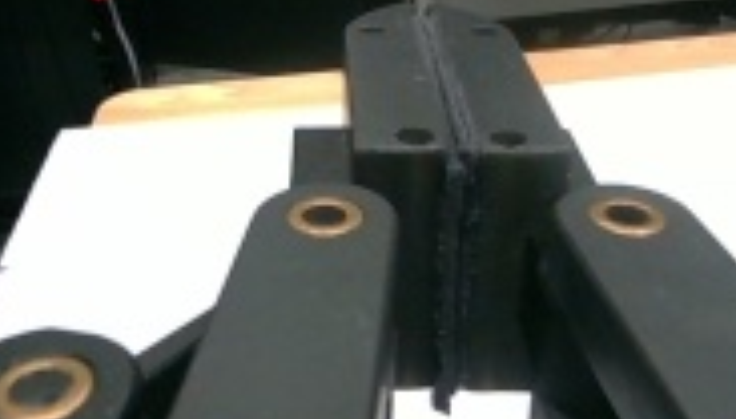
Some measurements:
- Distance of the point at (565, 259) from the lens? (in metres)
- I'd estimate 0.077 metres.
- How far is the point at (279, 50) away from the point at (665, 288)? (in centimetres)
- It's about 212.5 centimetres.
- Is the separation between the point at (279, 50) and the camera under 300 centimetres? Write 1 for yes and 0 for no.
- 1
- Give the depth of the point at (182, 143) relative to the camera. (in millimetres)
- About 436 millimetres from the camera.
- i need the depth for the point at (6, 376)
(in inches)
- The camera is 2.5 inches from the point at (6, 376).
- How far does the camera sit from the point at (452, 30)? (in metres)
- It's roughly 0.122 metres from the lens.
